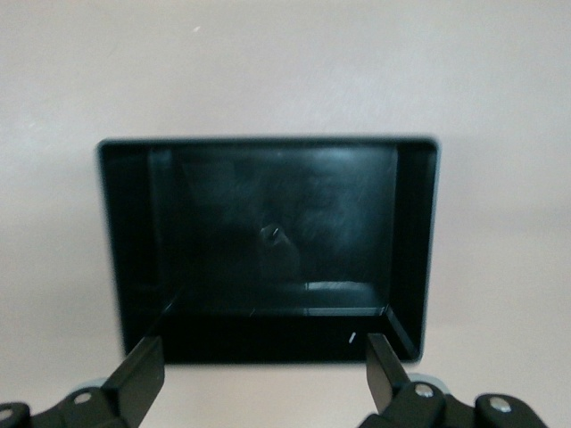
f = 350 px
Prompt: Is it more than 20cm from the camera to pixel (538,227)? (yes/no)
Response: Yes

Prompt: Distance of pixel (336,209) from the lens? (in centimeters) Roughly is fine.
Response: 43cm

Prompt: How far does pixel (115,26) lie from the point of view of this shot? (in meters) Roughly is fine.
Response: 0.39m

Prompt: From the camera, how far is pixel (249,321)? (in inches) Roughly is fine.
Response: 18in

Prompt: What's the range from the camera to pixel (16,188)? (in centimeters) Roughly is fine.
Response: 43cm

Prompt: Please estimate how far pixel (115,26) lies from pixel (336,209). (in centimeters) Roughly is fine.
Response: 33cm

